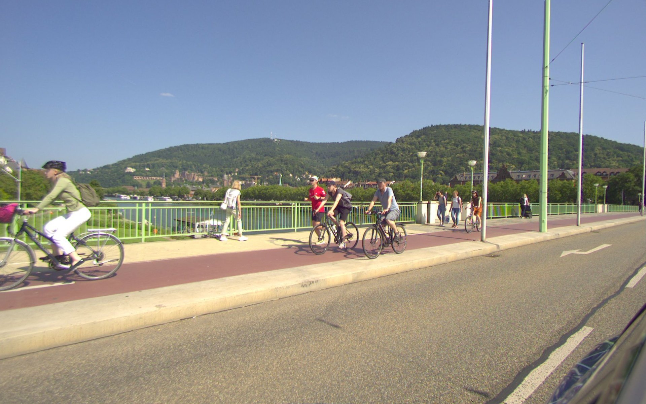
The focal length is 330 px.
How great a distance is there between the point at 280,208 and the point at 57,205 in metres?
7.20

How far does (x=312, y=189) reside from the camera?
933 centimetres

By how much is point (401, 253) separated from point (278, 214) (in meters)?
4.71

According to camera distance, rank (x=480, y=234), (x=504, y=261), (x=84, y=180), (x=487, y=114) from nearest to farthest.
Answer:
1. (x=84, y=180)
2. (x=504, y=261)
3. (x=487, y=114)
4. (x=480, y=234)

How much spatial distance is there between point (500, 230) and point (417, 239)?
5.82 metres

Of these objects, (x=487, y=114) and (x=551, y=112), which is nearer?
(x=487, y=114)

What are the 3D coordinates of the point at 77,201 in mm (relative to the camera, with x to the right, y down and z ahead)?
(-3560, 54, 4934)

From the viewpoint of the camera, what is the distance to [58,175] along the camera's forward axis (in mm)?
4786

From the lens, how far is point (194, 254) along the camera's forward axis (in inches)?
287

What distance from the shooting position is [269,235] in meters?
10.7

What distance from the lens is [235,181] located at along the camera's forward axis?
950 centimetres

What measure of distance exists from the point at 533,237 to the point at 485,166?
3.68 m

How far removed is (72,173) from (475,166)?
20048 mm

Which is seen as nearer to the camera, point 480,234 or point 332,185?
point 332,185

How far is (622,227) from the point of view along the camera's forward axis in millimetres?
19762

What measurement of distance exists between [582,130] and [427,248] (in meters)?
16.1

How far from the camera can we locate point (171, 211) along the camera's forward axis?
8.98m

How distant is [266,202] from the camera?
11.0 meters

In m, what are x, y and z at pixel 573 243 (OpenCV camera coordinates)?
(9.17, 1.57, 12.02)

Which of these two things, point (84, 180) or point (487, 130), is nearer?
point (84, 180)

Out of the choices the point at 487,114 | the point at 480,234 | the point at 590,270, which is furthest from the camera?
the point at 480,234

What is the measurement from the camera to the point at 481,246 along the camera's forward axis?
31.3ft

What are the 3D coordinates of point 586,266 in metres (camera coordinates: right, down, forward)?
(6.32, 1.54, 7.88)
